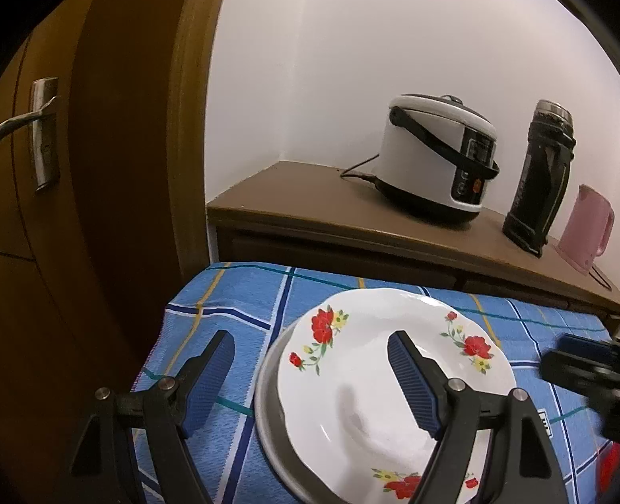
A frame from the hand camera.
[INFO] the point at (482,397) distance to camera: 2.3 inches
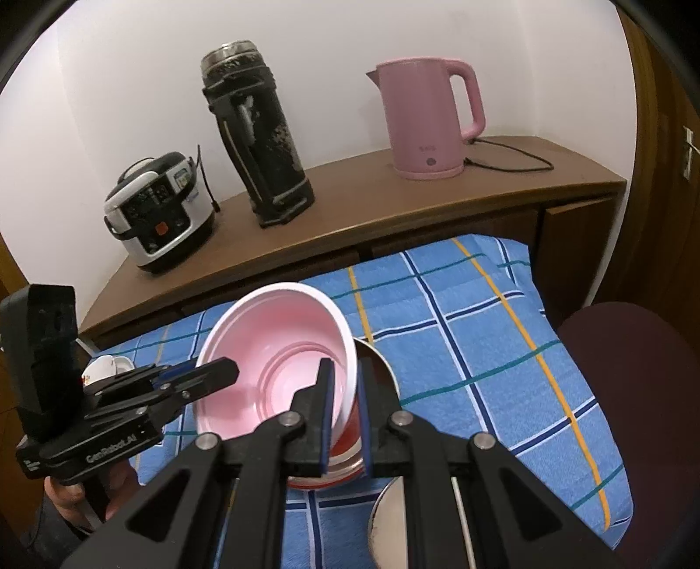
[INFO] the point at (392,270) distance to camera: 13.8 inches
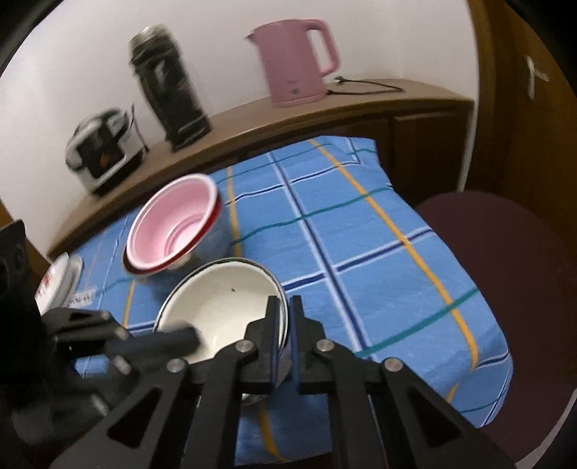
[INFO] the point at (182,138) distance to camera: 16.7 inches
